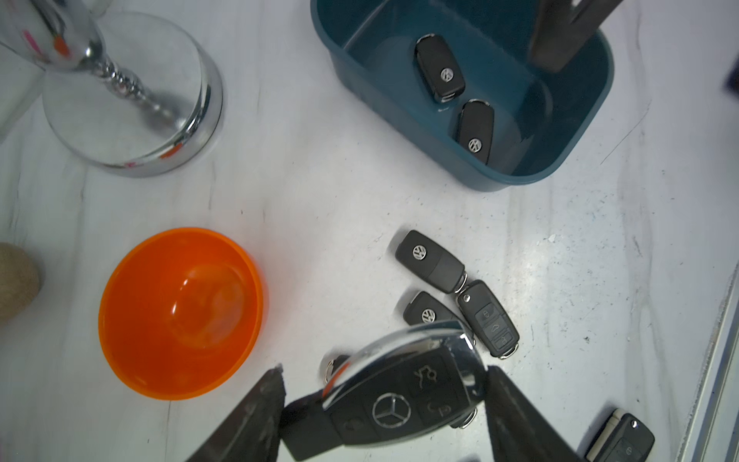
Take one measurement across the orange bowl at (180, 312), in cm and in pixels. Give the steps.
Actual span ≈ 11.2 cm
Edges: (109, 278), (251, 349)
Span in pixels = √((251 − 109)² + (349 − 278)²) = 159 px
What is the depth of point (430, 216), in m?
0.26
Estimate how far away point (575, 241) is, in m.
0.26
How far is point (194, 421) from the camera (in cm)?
22.4
